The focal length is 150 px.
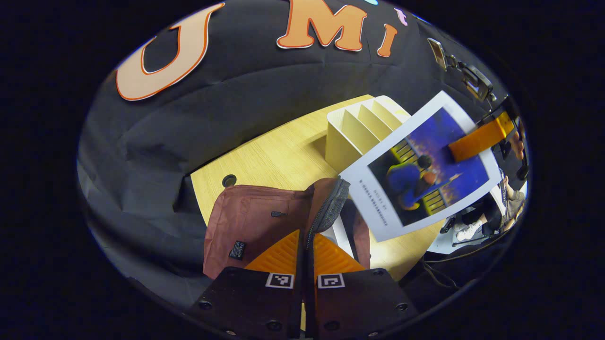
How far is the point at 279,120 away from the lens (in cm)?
59.6

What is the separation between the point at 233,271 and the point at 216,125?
1.584 feet

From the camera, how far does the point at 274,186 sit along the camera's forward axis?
48.4cm

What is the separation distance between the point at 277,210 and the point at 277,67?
1.515 ft

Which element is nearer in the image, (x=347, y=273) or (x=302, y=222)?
(x=347, y=273)

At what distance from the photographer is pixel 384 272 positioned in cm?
5.9

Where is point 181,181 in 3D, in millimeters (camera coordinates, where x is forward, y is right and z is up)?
(450, -464, -42)

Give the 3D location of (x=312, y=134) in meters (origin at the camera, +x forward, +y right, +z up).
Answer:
(0.623, 0.047, 0.180)

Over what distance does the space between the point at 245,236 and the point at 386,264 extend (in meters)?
0.40

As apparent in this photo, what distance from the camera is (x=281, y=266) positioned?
0.08 metres

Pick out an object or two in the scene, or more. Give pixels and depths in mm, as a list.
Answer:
- schoolbag (250, 222): 319 mm
- table (274, 155): 560 mm
- white bookshelf (354, 127): 436 mm

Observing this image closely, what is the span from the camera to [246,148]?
584mm

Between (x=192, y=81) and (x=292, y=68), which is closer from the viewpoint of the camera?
(x=192, y=81)

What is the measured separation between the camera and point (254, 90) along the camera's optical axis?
386mm

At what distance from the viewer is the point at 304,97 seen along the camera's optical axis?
0.54 metres

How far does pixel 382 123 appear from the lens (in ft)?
1.36

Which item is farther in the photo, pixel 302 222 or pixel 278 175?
pixel 278 175

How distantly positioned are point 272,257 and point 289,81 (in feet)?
1.76
